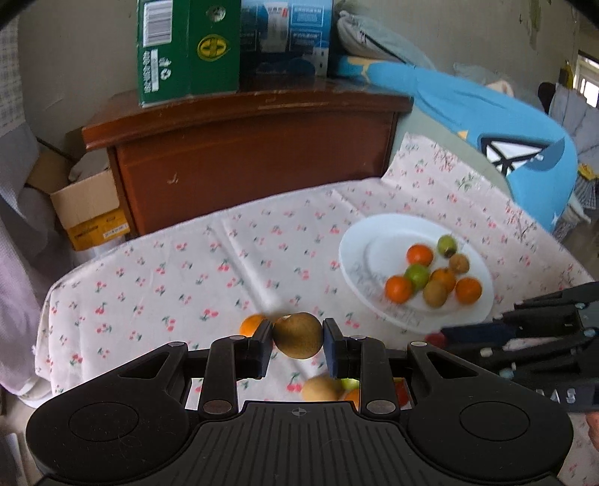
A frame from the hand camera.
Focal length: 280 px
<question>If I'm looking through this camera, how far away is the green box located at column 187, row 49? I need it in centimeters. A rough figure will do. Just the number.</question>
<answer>21</answer>
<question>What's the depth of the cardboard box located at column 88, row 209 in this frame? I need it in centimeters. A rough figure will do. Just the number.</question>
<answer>37</answer>
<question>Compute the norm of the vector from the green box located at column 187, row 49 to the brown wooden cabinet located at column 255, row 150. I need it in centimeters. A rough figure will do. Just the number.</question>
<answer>16</answer>
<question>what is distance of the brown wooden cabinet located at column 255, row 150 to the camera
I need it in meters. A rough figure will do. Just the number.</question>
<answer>0.35</answer>
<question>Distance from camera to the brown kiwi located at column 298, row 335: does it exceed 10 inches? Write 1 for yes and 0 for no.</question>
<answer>0</answer>
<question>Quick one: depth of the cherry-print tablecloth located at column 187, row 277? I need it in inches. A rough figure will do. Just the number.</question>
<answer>12</answer>
